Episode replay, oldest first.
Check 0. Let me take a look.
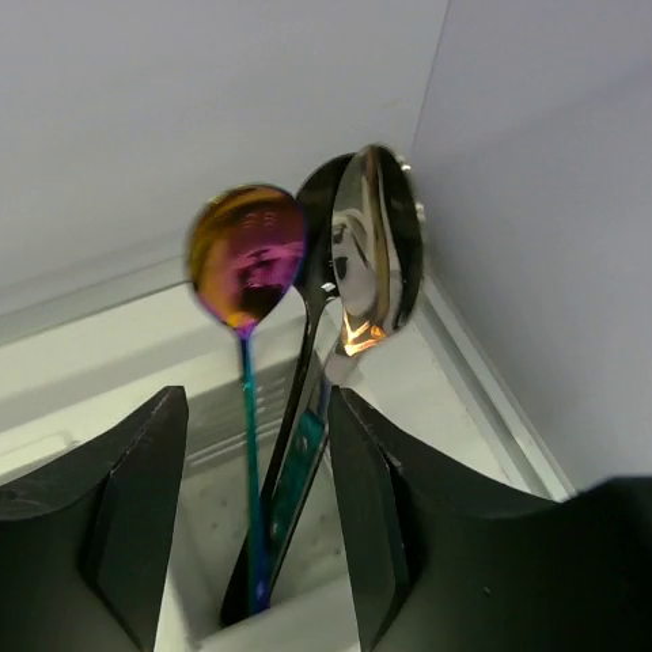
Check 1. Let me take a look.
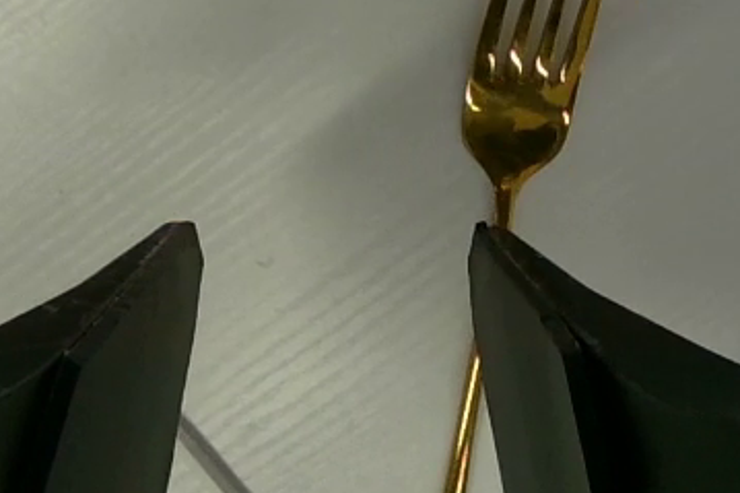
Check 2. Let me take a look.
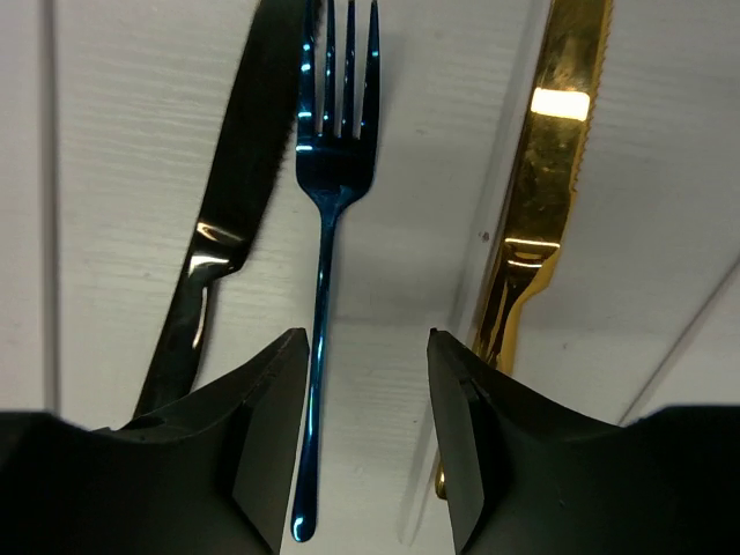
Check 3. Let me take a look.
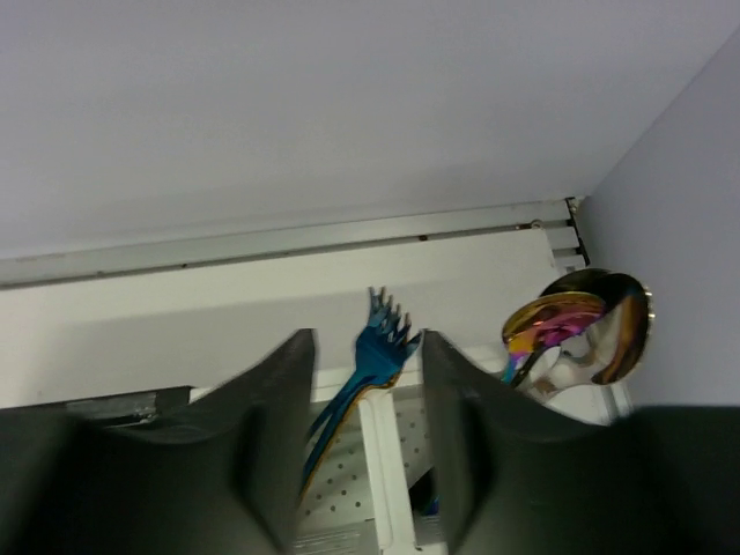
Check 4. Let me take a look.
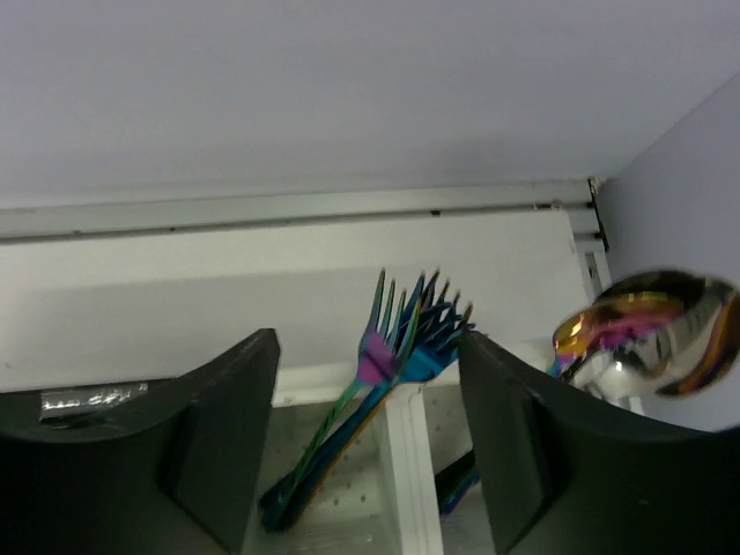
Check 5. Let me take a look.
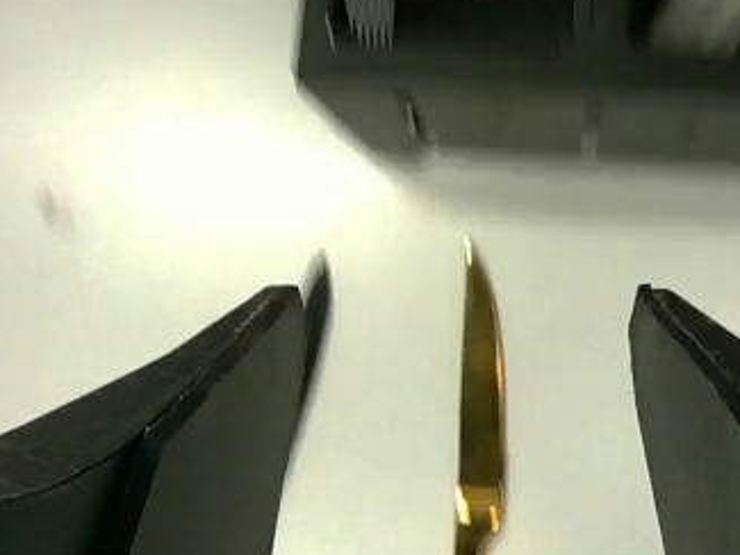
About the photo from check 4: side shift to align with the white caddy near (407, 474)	right 2 cm
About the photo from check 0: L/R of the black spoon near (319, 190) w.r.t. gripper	right
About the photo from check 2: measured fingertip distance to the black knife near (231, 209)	6 cm
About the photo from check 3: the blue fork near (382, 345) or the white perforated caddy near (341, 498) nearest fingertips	the blue fork
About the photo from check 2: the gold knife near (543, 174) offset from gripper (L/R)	right 5 cm
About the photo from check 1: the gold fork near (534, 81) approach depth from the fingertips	4 cm
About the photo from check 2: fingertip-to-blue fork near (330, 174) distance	5 cm
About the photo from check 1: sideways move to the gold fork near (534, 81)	right 4 cm
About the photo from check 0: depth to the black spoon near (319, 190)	17 cm
